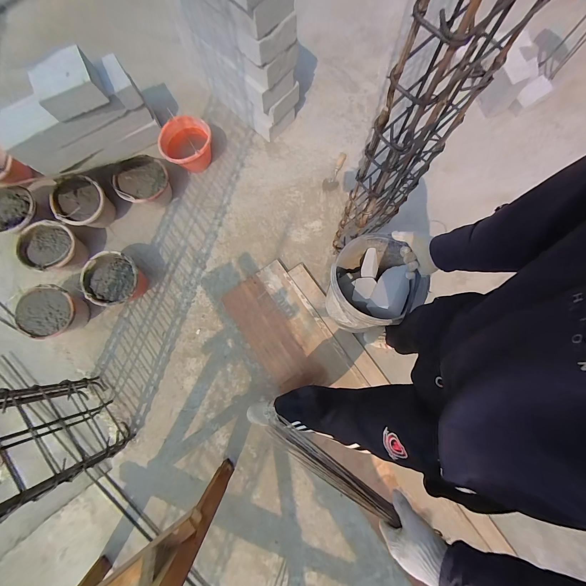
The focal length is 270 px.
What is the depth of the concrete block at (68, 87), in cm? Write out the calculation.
Edge pixels: (51, 54), (81, 115)
True size ≈ 27.6 cm
Apparent size = √((81 - 51)² + (115 - 54)²) = 68 px
Depth = focal length · true size / apparent size = 270 · 27.6 / 68 = 109.6 cm
